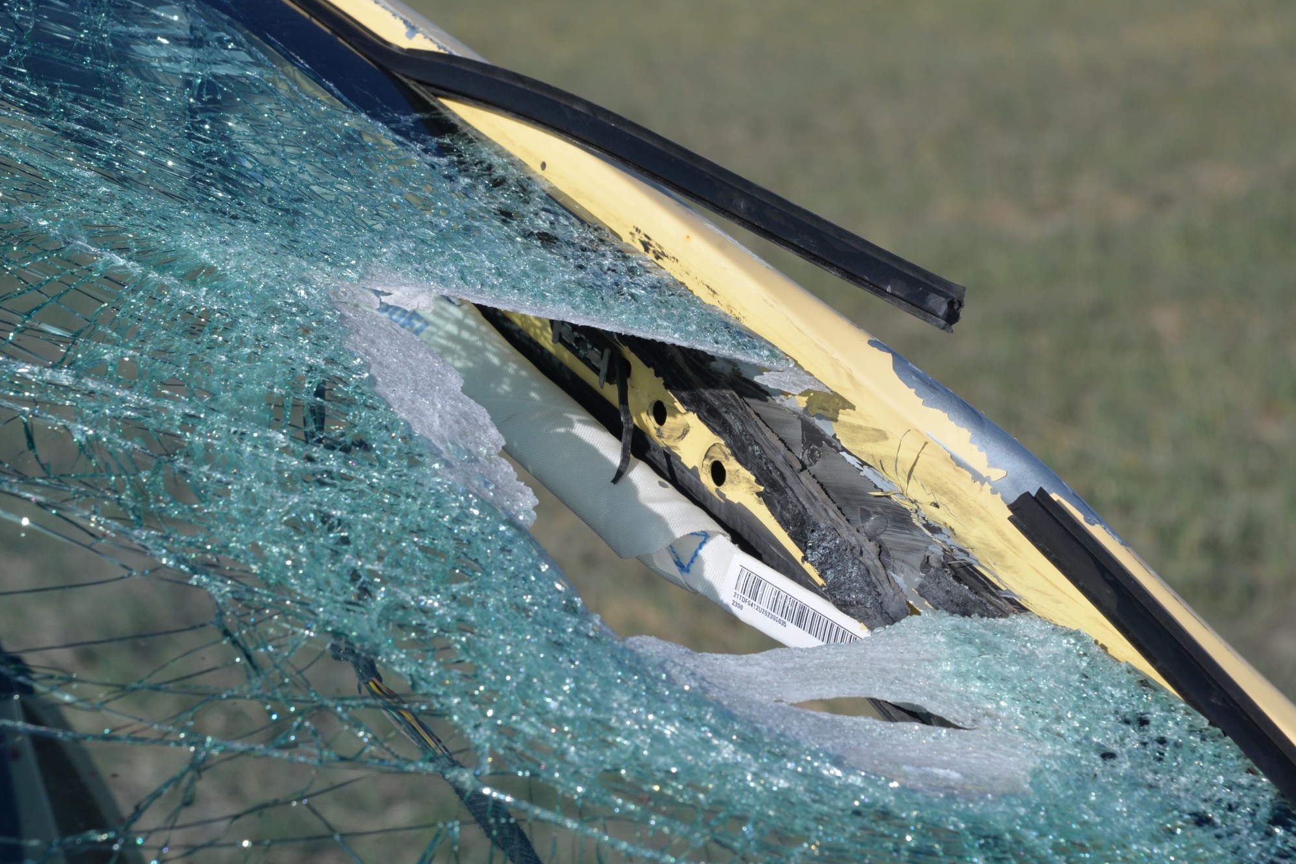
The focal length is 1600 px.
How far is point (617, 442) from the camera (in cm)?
86.3
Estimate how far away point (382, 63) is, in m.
0.865
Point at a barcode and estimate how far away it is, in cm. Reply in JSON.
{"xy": [787, 609], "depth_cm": 77.1}
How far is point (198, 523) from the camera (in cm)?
60.6
